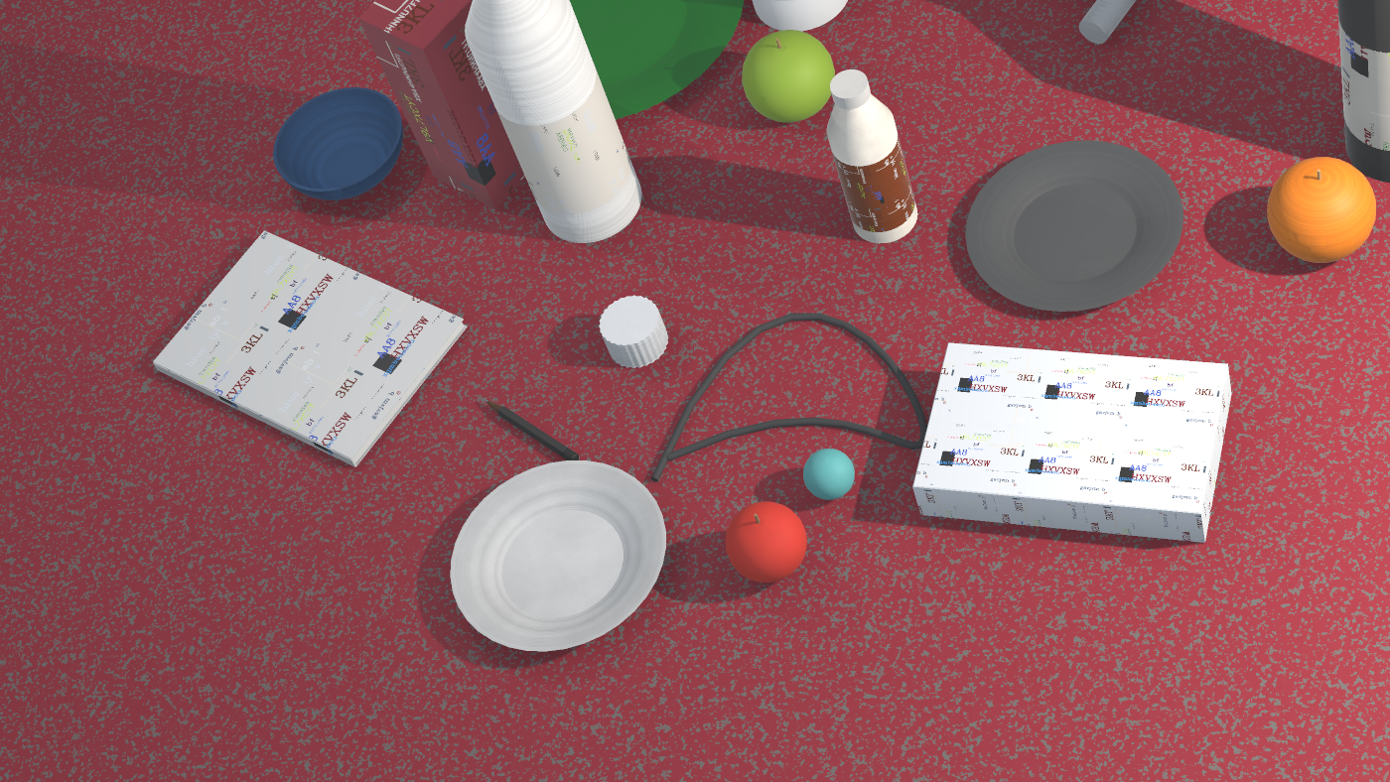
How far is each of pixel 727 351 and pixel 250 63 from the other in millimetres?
616

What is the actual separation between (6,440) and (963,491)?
849 millimetres

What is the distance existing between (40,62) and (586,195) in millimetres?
652

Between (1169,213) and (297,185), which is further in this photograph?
(297,185)

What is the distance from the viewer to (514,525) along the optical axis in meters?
2.152

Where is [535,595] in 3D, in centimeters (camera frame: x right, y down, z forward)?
(-12.4, 16.0, 211.3)

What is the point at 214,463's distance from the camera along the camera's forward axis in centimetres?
226.7

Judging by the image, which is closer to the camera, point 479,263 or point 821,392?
point 821,392

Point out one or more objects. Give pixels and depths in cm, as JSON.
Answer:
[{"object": "book", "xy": [310, 346], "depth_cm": 230.2}]

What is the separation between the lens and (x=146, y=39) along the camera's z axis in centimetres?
258.7

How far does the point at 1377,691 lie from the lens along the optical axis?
1.909 m

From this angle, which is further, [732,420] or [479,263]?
[479,263]

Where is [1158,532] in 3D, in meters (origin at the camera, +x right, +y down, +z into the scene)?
(0.344, 0.105, 2.013)

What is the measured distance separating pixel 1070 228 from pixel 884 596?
0.364 meters

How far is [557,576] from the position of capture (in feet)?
6.952

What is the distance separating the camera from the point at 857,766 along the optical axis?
1.968 meters

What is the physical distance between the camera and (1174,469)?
2003 millimetres

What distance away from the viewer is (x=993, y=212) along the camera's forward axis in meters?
2.219
